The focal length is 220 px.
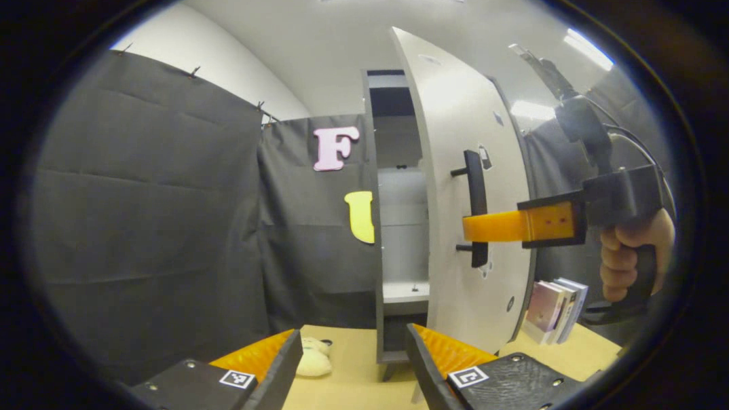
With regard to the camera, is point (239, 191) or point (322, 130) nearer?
point (239, 191)

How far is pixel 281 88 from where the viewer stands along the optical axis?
2.55 m

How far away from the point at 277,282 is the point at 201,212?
0.57 meters

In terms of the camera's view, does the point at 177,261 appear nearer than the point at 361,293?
Yes

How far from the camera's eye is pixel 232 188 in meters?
0.94

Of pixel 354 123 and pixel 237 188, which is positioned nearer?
pixel 237 188

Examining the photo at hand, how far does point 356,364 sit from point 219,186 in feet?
3.33

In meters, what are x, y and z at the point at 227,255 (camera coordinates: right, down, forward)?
(-0.618, 0.255, 0.819)

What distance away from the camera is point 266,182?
112.8 centimetres

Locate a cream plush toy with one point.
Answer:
(313, 362)

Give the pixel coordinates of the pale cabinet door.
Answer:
(456,193)

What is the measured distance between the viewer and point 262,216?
3.543 ft

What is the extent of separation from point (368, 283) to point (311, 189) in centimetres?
64.2

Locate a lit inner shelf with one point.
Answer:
(403, 288)

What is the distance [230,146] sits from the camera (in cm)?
95.8

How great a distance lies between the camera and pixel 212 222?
30.51 inches

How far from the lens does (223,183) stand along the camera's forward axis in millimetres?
881

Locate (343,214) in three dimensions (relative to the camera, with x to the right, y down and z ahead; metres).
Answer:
(-0.108, 0.054, 1.126)

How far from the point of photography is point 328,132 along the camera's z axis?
1.36 meters

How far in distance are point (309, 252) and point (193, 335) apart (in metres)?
0.73
